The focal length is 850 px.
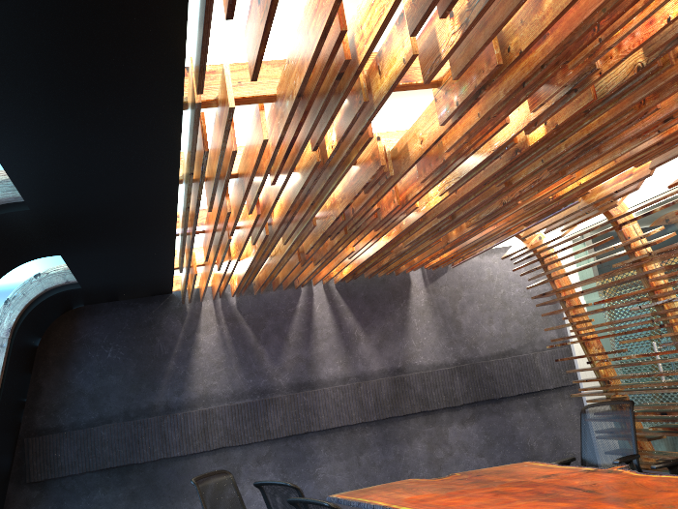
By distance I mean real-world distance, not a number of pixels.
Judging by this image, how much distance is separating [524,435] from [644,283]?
3.50 meters

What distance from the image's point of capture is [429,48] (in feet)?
11.4

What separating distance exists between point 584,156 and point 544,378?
17.7 ft

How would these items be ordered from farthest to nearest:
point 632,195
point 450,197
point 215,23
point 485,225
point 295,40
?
point 632,195, point 485,225, point 450,197, point 215,23, point 295,40

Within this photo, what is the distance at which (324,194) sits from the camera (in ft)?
18.1

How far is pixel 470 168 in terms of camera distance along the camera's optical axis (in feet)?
17.8

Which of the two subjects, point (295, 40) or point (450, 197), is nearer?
point (295, 40)

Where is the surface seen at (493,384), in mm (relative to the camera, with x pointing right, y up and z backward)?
(1864, -1547, -10482)

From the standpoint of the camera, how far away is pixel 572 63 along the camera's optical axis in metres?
3.70

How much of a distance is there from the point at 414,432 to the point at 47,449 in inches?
160

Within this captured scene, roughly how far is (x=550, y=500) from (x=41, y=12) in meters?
4.45

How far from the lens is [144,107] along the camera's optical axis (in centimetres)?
369

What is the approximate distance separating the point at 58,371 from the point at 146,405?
1038mm

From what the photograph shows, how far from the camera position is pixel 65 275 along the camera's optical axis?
816cm

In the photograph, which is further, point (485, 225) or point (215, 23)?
point (485, 225)

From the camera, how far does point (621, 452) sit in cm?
743

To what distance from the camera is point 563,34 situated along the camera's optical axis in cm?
333

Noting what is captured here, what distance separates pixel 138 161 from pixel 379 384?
20.6ft

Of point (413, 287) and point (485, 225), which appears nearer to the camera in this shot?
point (485, 225)

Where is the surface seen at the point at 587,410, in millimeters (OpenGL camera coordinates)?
(2221, -1379, -7801)

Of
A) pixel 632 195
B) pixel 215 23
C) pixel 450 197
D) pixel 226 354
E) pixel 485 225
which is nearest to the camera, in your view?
pixel 215 23

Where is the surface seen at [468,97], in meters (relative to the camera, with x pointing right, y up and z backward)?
(0.60, 0.73, -3.87)

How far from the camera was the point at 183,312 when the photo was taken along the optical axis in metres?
9.95
